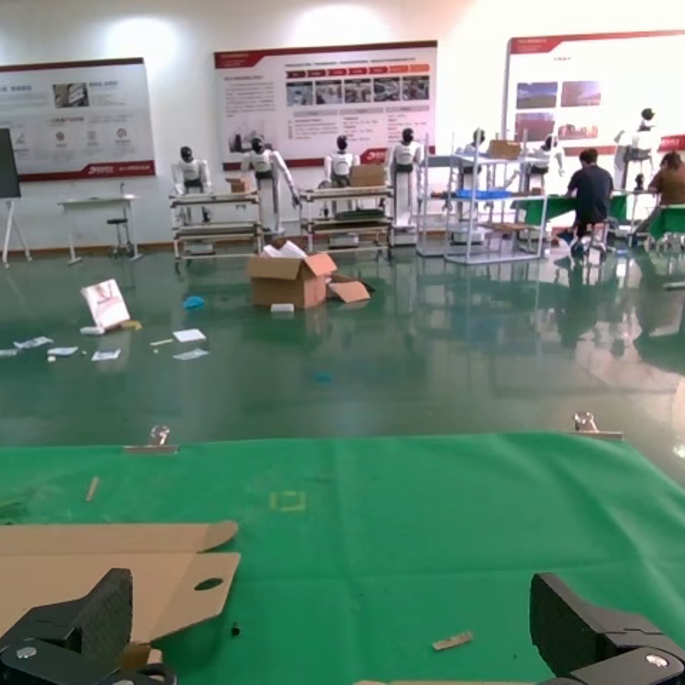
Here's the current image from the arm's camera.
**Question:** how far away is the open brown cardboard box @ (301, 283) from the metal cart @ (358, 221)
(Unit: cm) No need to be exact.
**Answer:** They're about 274 centimeters apart.

